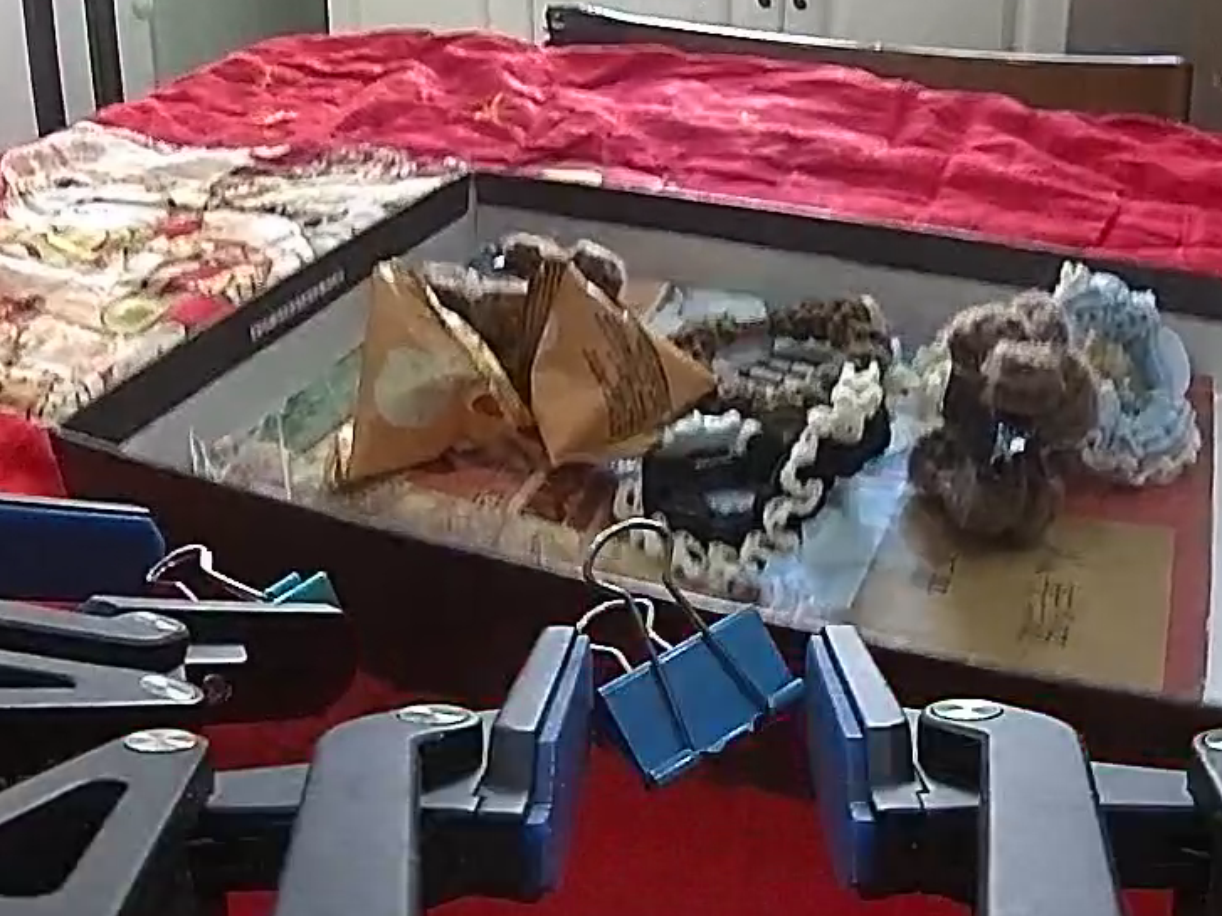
the depth move for the brown knitted bear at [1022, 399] to reach the blue binder clip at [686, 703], relative to the camera, is closer
To place the brown knitted bear at the blue binder clip, the robot would have to move it horizontally to the left in the image.
Looking at the image, the blue binder clip is positioned relative to the brown knitted bear in this vertical direction: down.
